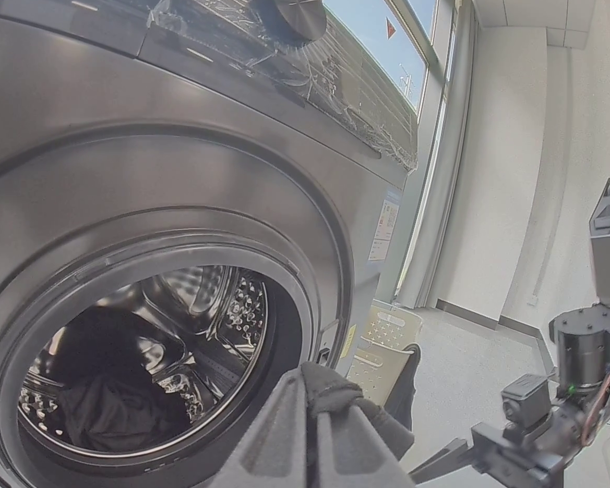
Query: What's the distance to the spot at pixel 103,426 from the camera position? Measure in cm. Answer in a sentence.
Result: Relative to the camera, the spot at pixel 103,426 sits at a depth of 29.9 cm.
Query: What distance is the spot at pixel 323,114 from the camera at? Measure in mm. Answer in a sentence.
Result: The range from the camera to the spot at pixel 323,114 is 207 mm.
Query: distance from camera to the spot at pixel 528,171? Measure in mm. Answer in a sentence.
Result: Seen from the camera, the spot at pixel 528,171 lies at a depth of 1709 mm.
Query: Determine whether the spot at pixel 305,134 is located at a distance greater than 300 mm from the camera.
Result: Nope
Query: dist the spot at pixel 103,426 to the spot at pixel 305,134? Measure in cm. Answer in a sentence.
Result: The vector from the spot at pixel 103,426 to the spot at pixel 305,134 has a length of 47.8 cm.
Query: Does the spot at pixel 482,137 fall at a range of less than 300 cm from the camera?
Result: Yep
